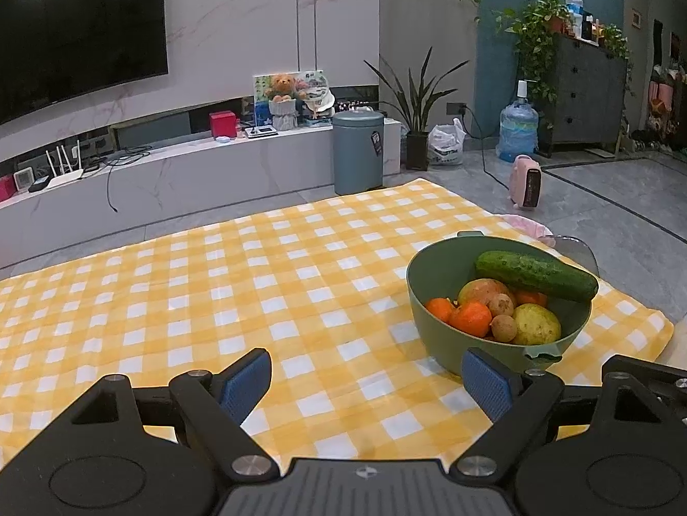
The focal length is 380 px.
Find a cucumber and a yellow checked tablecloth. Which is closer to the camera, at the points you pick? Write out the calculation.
Cucumber: pixel (536, 275), depth ≈ 37.4 cm
Yellow checked tablecloth: pixel (210, 290), depth ≈ 50.6 cm
Depths: 37.4 < 50.6
Answer: cucumber
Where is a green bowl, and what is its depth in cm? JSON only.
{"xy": [430, 320], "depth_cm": 33.5}
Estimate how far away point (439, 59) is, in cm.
223.2
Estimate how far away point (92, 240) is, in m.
1.543
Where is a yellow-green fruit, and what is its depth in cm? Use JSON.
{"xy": [536, 325], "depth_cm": 35.3}
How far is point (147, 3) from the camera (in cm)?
128.0
